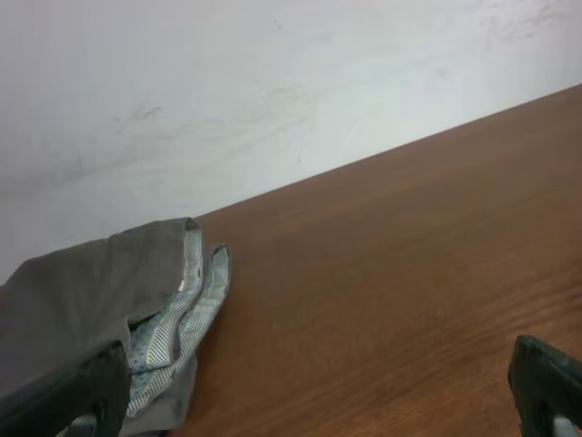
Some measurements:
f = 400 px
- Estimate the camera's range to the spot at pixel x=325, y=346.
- Approx. 0.328 metres
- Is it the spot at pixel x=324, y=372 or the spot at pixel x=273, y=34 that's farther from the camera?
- The spot at pixel x=273, y=34
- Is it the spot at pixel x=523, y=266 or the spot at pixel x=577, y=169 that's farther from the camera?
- The spot at pixel x=577, y=169
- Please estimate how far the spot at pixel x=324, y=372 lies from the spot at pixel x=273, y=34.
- Approx. 0.448 metres
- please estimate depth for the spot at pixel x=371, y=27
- Approx. 0.568 metres
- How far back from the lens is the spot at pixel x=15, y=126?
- Approx. 0.531 metres
